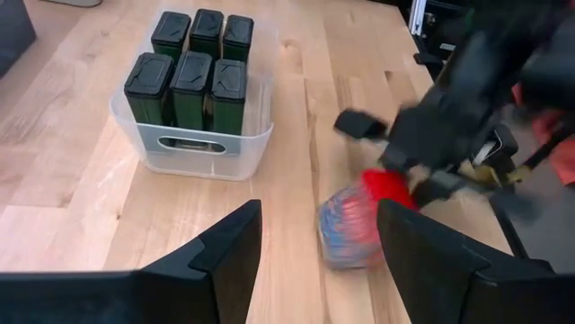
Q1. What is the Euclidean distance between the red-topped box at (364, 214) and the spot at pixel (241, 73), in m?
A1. 0.174 metres

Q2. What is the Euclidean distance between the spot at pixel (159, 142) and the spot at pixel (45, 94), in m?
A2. 0.185 metres

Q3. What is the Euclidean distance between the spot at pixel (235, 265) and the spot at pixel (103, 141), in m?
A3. 0.297 metres

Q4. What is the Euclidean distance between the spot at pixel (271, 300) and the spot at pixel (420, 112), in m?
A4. 0.194 metres

